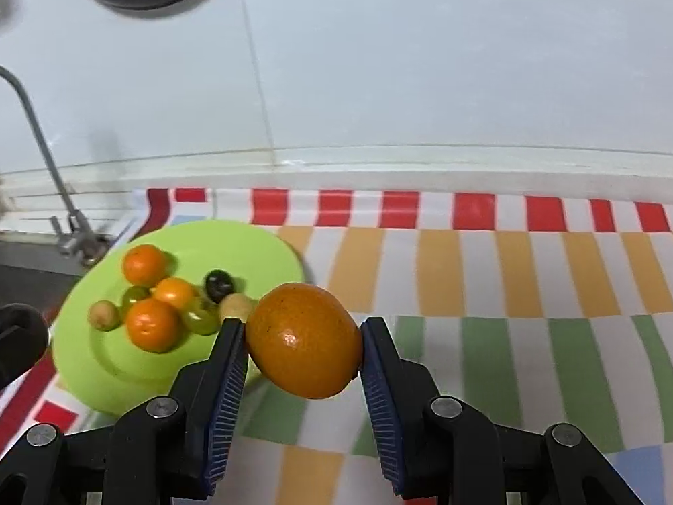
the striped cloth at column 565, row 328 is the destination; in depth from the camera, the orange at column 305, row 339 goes farther
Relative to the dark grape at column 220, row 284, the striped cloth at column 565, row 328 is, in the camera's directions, 26 centimeters to the right, 3 centimeters down and 6 centimeters back.
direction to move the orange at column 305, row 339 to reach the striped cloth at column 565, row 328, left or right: right
